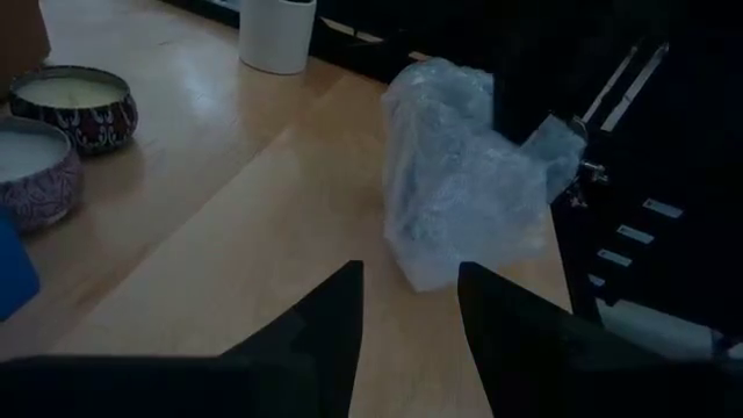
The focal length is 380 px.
> The blue block seen at <19, 279>, left or right of the fingertips, and how much (inches)?
6.2 inches to the left
> Up-down offset from the TCP line to the blue block seen at <19, 279>, per the wrist camera (inches)?
0.9 inches down
> Still short of the blue block seen at <19, 279> after the jaws advance 1.1 inches straight ahead?
yes
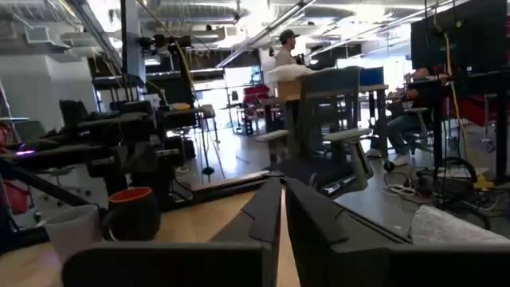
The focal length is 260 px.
> The bubble wrap seen at <438, 227>, left or right of the fingertips, and how much (inches)?
6.1 inches to the right
> Up-down offset from the TCP line to the bubble wrap seen at <438, 227>, per the wrist camera (inches)?
3.8 inches down
> Still short of the bubble wrap seen at <438, 227> after the jaws advance 2.9 inches straight ahead?
yes
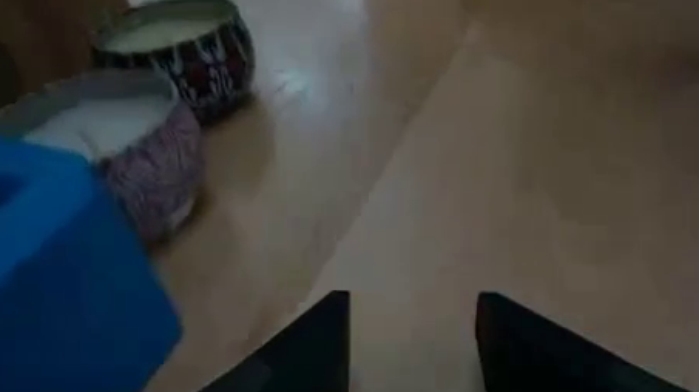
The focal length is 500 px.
> The blue block seen at <27, 327>, left or right of the fingertips, and how much (inches)?
2.7 inches to the left
